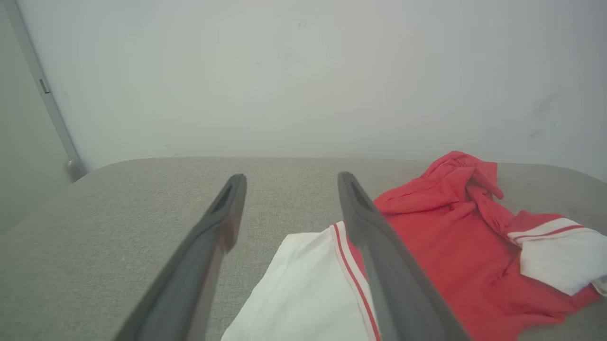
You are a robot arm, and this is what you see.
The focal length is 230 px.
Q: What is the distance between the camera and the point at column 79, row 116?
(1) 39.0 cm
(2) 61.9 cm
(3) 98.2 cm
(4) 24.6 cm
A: (2)
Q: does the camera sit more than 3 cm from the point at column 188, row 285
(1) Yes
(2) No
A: (1)
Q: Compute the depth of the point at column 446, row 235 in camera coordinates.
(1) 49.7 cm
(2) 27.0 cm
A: (2)
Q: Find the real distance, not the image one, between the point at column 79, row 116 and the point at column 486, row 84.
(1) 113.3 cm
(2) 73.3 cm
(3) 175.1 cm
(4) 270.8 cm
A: (1)
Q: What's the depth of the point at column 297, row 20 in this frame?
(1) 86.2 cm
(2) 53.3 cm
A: (2)
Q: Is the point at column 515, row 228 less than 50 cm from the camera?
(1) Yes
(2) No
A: (1)
